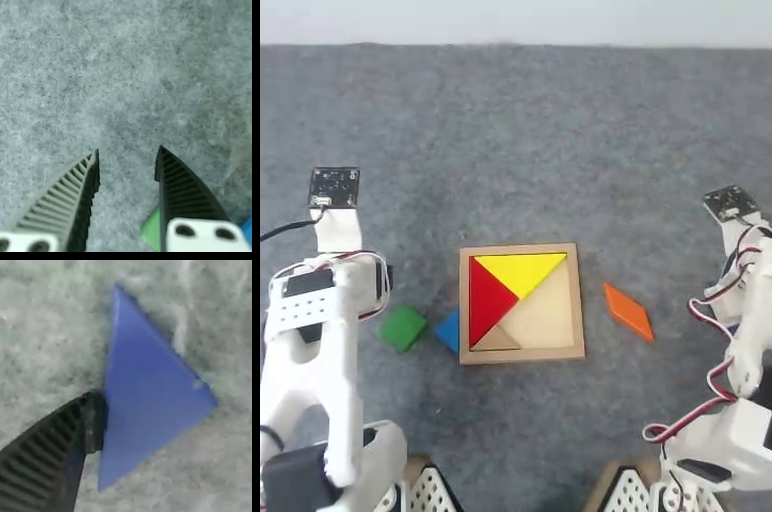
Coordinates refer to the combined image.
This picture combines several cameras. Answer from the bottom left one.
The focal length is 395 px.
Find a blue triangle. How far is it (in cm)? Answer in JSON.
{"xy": [146, 386], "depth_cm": 11.6}
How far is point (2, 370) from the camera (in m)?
0.12
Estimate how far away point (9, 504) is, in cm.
8.2
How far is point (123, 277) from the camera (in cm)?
11.1
